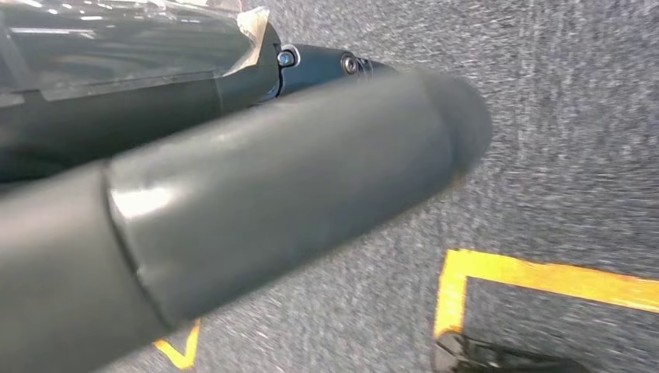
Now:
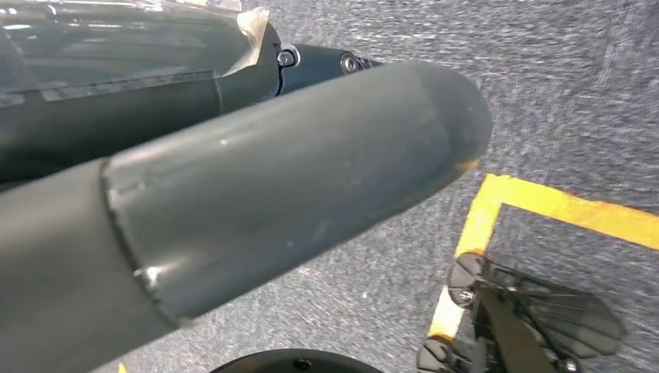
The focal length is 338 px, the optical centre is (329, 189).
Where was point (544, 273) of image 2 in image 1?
[521, 344]
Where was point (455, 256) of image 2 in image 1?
[435, 337]
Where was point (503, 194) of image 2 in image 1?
[466, 268]
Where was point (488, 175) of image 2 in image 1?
[448, 251]
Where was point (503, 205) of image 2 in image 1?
[468, 278]
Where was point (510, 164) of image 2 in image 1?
[466, 238]
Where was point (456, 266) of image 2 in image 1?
[437, 348]
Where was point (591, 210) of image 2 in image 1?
[546, 273]
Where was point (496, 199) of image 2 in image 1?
[461, 273]
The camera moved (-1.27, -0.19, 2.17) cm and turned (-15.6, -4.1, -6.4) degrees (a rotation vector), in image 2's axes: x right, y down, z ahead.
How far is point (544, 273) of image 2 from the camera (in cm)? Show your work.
Match in image 1: (521, 344)
Lens distortion: small
With the camera's turn undone = (521, 344) rotated by (15.6, 4.1, 6.4) degrees = (522, 267)
Shift in x = 522 - 544 = -22 px
Pixels from centre = 522 - 329 = 193 px
Depth = (focal length · move right - pixels from centre · move ahead) / shift = (338 · (-1.27) - 193 · 2.17) / (-22) = (-429.26 - 418.81) / (-22) = -848.07 / (-22) = 38.5 cm
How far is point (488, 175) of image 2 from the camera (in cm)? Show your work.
Match in image 1: (448, 251)
Lens distortion: small
With the camera's turn undone = (448, 251) rotated by (15.6, 4.1, 6.4) degrees = (471, 173)
Shift in x = 471 - 488 = -17 px
Pixels from centre = 471 - 329 = 142 px
Depth = (focal length · move right - pixels from centre · move ahead) / shift = (338 · (-1.27) - 142 · 2.17) / (-17) = (-429.26 - 308.14) / (-17) = -737.4 / (-17) = 43.4 cm
